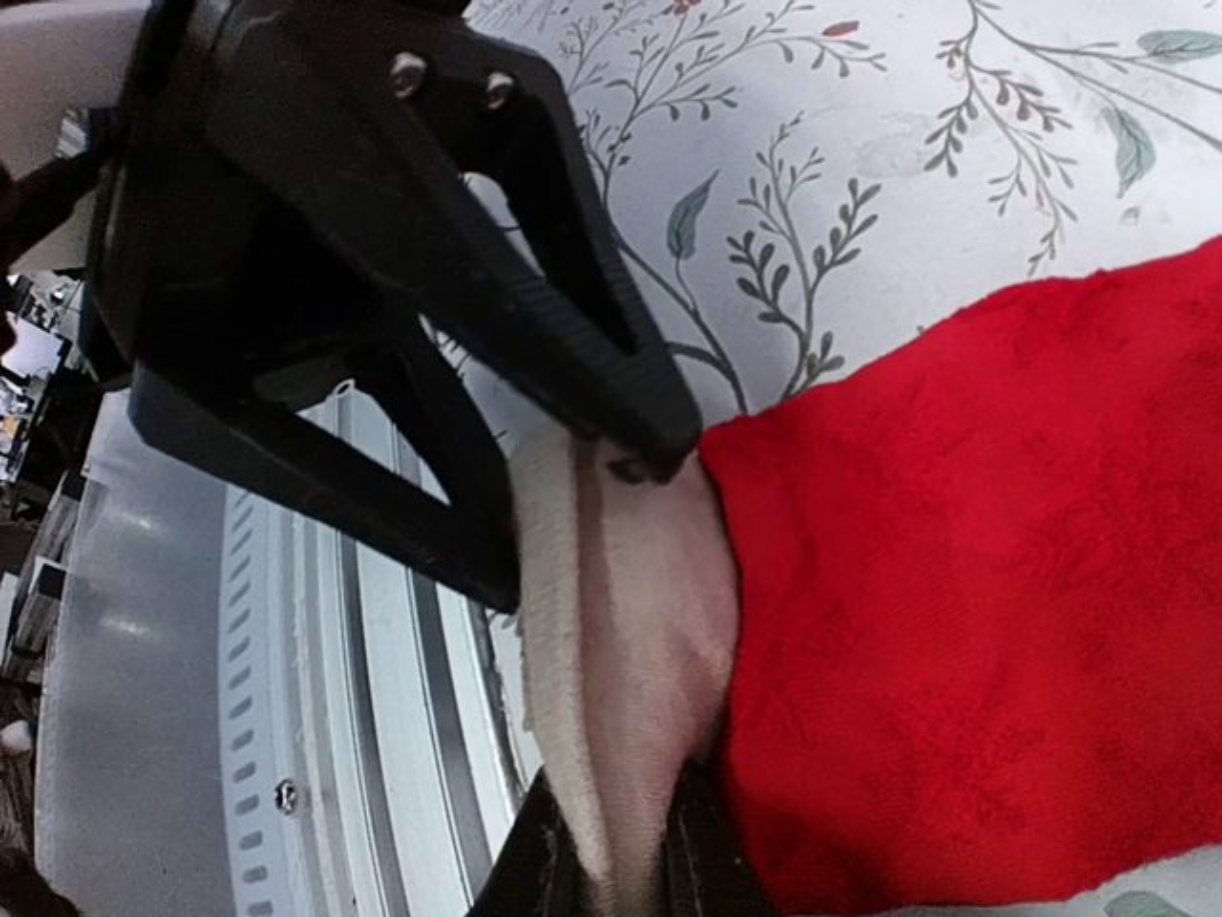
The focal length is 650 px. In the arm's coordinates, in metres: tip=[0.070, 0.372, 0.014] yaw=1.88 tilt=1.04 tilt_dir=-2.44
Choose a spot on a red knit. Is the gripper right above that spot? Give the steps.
Red knit: pixel (978, 524)
Where the gripper would land: (623, 786)
Gap right in the picture ≈ 0.059 m
Gap up in the picture ≈ 0.030 m
Picture right, in the arm's axes = (cos(yaw), sin(yaw)) = (cos(1.88), sin(1.88)) = (-0.304, 0.953)
Picture up, in the arm's axes = (-sin(yaw), cos(yaw)) = (-0.953, -0.304)
Move = gap right × picture right + gap up × picture up = 0.059 × (-0.304, 0.953) + 0.030 × (-0.953, -0.304) = (-0.047, 0.047) m
New position = tip + move = (0.070, 0.372) + (-0.047, 0.047) = (0.023, 0.419) m
Distance to move = √((-0.047)² + 0.047²) = 0.066 m
Lined up (within 0.02 m)? 0.066 ≥ 0.02, so no
